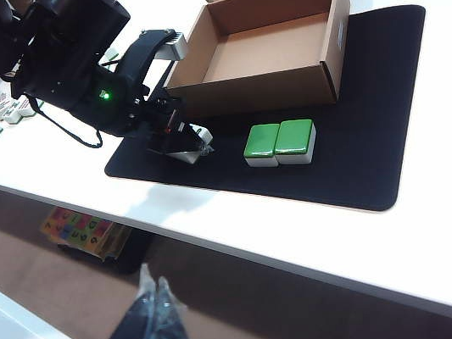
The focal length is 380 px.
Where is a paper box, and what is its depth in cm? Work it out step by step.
Position in the image: (266, 39)
Endpoints: (193, 27), (346, 27)
Apparent span = 346 − 193 = 153 px
True span ≈ 20.8 cm
Depth = focal length × true span ÷ apparent span = 380 × 20.8 ÷ 153 = 51.7 cm
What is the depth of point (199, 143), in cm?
43.9
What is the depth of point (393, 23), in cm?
46.1
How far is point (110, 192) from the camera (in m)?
0.502
